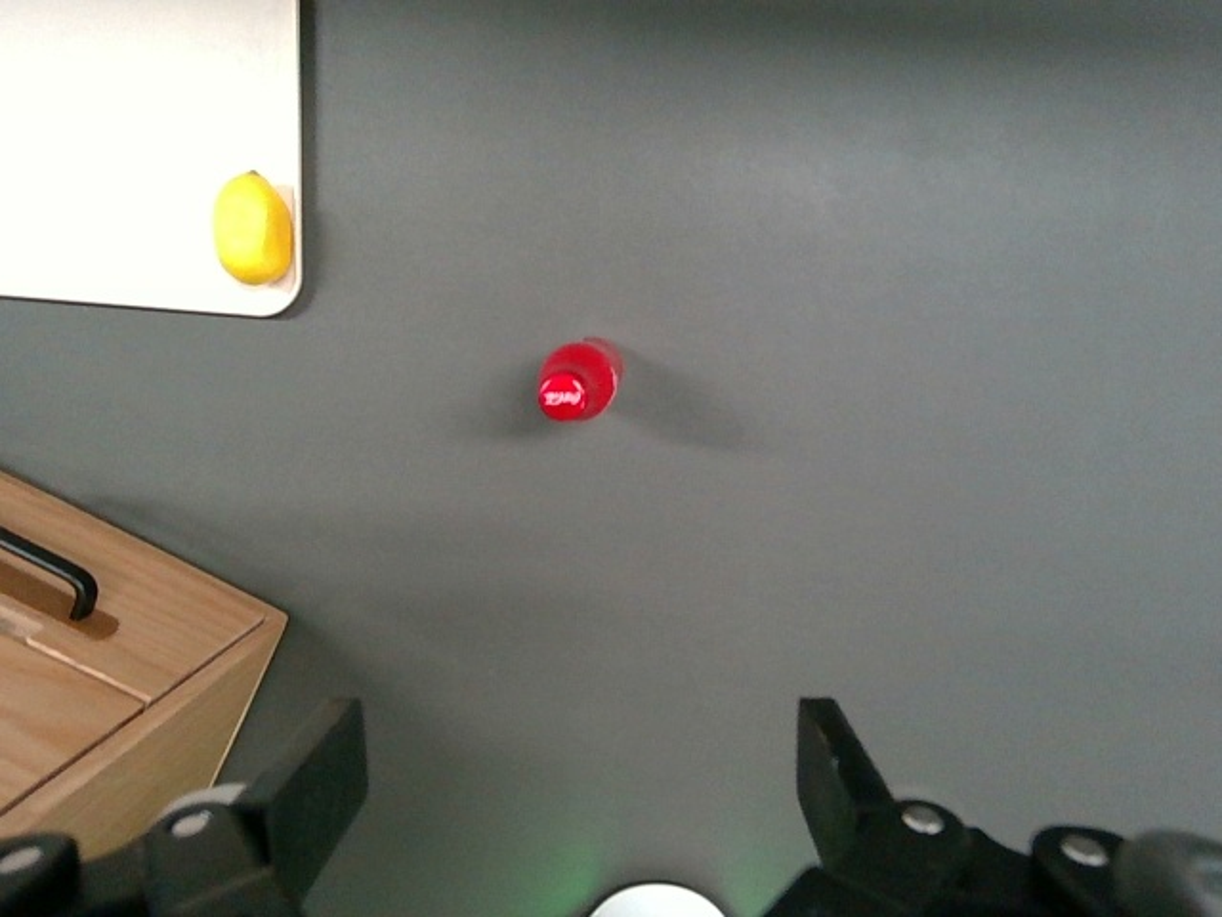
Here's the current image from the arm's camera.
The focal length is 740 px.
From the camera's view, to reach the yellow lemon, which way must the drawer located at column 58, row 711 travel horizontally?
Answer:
Right
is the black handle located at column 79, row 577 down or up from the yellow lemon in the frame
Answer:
Down
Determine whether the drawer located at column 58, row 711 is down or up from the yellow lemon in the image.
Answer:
Down
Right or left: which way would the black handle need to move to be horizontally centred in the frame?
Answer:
Right
